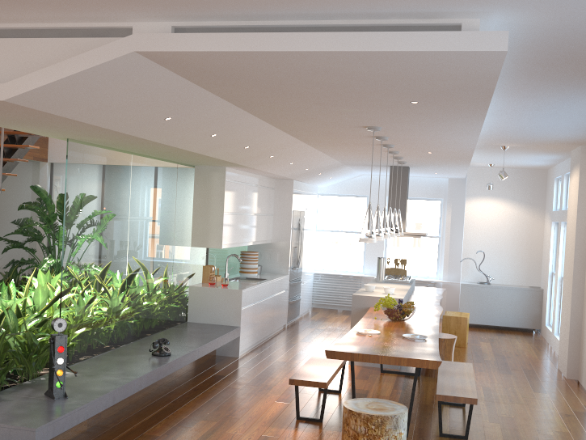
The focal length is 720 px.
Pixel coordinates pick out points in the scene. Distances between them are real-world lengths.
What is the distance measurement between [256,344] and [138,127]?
4.87 metres

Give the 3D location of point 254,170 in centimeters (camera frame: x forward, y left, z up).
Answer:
(900, 49, 62)

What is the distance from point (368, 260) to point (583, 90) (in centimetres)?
845

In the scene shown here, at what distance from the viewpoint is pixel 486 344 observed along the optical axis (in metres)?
10.4

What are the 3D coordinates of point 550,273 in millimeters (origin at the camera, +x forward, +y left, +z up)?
(11241, -4025, -841)

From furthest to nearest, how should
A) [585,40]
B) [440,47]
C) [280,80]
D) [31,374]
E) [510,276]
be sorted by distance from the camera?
[510,276] → [31,374] → [280,80] → [585,40] → [440,47]

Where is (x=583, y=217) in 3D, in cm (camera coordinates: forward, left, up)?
(831, -335, 3)

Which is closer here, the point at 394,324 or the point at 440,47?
the point at 440,47

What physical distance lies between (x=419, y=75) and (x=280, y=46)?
33.7 inches

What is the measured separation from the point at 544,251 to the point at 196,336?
22.0 ft

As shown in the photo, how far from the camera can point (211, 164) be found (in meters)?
8.30

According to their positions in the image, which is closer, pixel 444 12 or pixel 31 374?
pixel 444 12

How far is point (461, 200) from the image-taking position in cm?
1285

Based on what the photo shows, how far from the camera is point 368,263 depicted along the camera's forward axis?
1329 centimetres

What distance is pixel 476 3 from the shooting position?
3156 millimetres

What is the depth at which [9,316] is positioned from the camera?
5.74m

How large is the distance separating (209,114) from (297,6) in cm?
214

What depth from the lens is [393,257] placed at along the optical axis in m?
13.3

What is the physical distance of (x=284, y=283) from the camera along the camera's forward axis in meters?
10.7

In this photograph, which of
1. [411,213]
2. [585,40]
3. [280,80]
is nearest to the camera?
[585,40]

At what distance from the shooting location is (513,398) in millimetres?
7258

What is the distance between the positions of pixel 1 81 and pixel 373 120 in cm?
291

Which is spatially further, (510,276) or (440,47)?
(510,276)
